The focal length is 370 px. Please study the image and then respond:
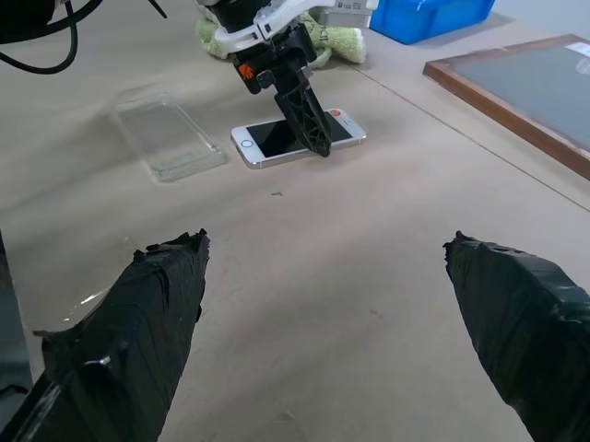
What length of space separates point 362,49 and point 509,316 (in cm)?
44.2

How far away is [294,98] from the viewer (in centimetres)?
29.6

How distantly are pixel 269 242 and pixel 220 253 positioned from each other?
0.034 meters

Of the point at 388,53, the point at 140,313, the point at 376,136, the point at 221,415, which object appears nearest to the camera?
the point at 140,313

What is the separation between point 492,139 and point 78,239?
37.4 cm

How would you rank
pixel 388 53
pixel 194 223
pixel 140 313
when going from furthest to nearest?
pixel 388 53 → pixel 194 223 → pixel 140 313

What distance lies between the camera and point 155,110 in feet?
1.163

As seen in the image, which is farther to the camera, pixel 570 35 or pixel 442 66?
pixel 570 35

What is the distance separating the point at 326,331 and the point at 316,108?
0.183 metres

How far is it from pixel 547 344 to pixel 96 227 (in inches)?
10.26

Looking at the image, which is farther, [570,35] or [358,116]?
[570,35]

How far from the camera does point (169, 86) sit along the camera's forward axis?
0.389 m

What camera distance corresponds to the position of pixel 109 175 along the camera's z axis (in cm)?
28.8

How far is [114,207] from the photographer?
26.5 centimetres

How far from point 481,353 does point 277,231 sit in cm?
18.5

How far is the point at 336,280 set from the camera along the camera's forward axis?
0.230m

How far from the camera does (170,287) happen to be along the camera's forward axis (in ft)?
0.244

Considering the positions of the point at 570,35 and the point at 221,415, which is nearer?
the point at 221,415

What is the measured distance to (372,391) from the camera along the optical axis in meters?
0.185

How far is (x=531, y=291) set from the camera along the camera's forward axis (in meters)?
0.067

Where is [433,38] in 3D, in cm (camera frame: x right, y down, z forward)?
(21.6, -27.6, 54.3)

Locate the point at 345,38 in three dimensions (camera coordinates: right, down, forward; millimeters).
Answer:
(66, -219, 432)

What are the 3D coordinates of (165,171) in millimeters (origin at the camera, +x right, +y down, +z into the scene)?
(-101, -40, 295)
